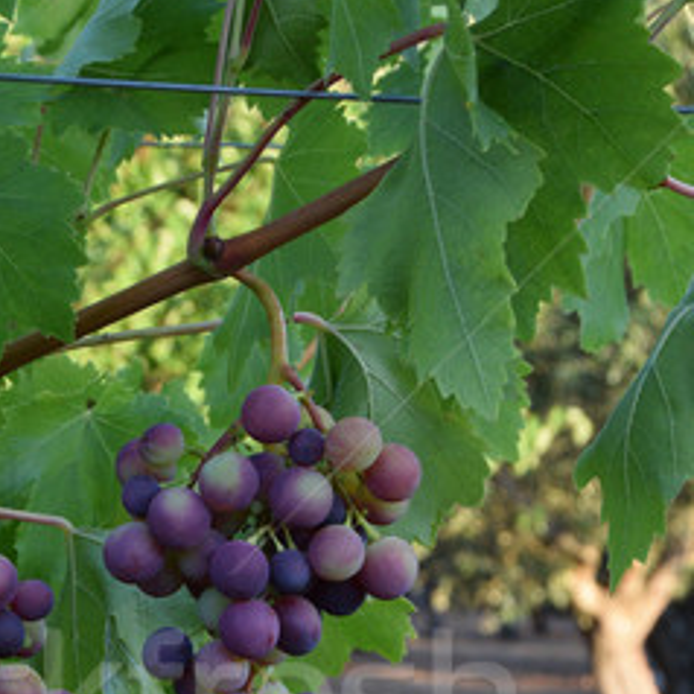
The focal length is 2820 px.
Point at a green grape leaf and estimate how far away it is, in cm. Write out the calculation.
Position in the image: (447, 246)
Endpoints: (438, 59), (468, 412)
Apparent size = √((468 − 438)² + (412 − 59)²) = 354 px
Physical size ≈ 11.1 cm
Distance = focal length × physical size ÷ apparent size = 2820 × 11.1 ÷ 354 = 88.4 cm
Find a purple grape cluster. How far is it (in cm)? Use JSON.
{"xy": [231, 683], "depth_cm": 91.3}
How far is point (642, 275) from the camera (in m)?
1.09
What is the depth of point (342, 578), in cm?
91.4
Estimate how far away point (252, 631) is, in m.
0.89
